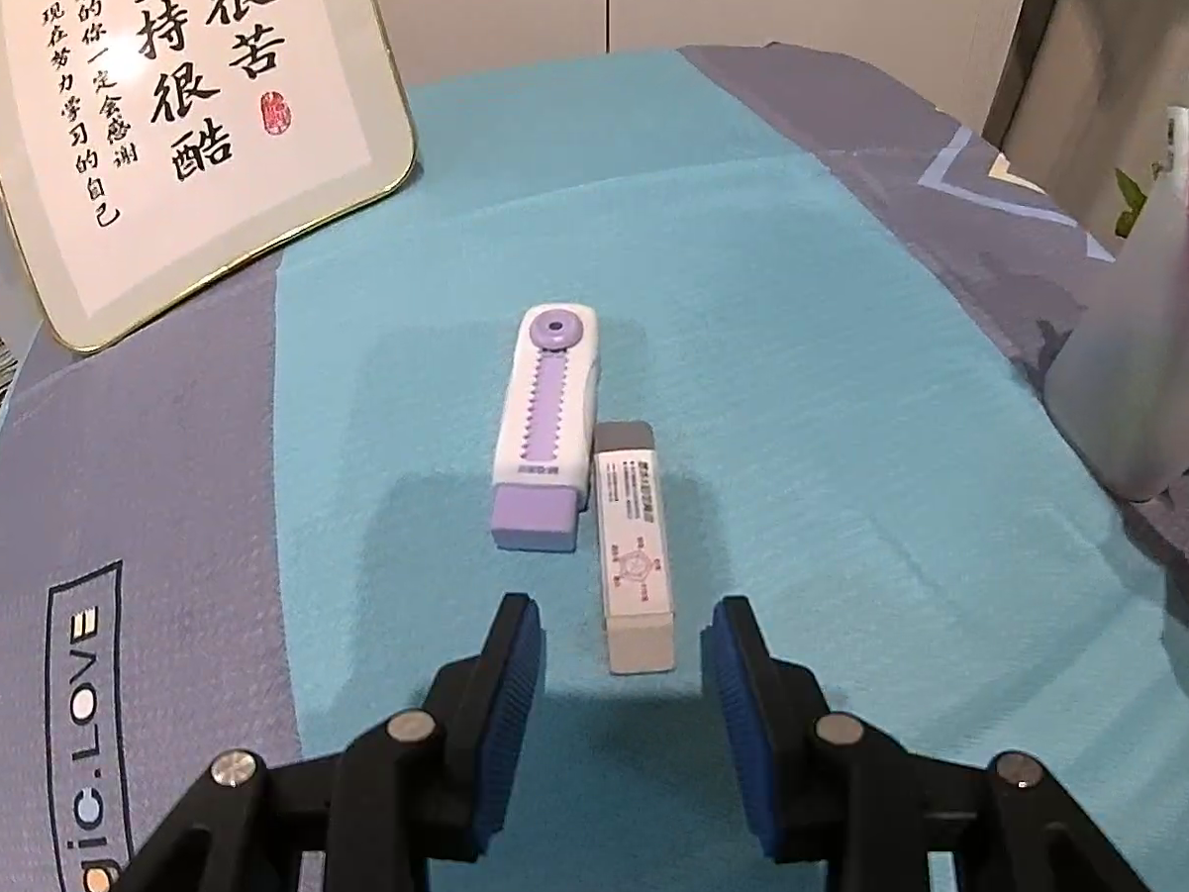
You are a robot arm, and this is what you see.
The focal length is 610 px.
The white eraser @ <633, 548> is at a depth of 13.9 cm.
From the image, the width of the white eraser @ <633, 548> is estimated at 1.5 cm.
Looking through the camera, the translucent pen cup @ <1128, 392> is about 14.3 cm away.
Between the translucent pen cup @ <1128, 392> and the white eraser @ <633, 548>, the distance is 16.1 cm.
